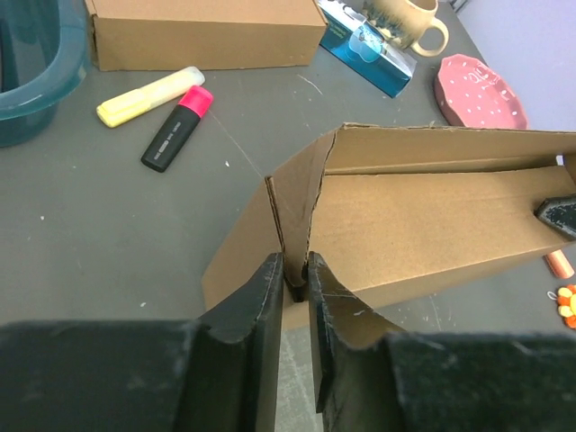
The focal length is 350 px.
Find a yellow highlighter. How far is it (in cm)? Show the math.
Pixel: (129, 105)
Edge pixels: (146, 86), (156, 106)
Span in pixels = sqrt((156 - 146)**2 + (106 - 86)**2) = 22 px
Physical span ~ 2.2 cm
Depth = focal length * physical span / span in pixels = 350 * 2.2 / 22 = 35.0 cm
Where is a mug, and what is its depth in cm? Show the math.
Pixel: (402, 20)
Edge pixels: (377, 28), (446, 28)
Span in pixels = 446 - 377 = 69 px
Physical span ~ 10.3 cm
Depth = focal length * physical span / span in pixels = 350 * 10.3 / 69 = 52.2 cm
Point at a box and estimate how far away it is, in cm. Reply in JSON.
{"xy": [150, 35], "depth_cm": 33.7}
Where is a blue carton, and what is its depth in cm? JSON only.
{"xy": [351, 38], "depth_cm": 48.7}
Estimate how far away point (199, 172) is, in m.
0.351
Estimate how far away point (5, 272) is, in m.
0.257
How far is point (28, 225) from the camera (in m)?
0.274
